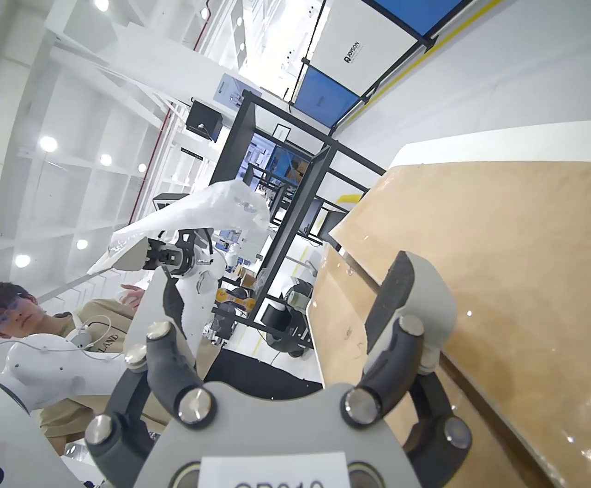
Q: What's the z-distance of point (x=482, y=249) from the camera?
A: about 12.1 cm
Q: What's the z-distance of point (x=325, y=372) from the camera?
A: about 22.6 cm
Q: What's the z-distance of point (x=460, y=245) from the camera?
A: about 13.5 cm
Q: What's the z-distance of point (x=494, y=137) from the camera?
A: about 33.1 cm
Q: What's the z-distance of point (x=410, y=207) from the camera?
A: about 20.0 cm
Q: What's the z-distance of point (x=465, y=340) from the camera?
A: about 10.4 cm
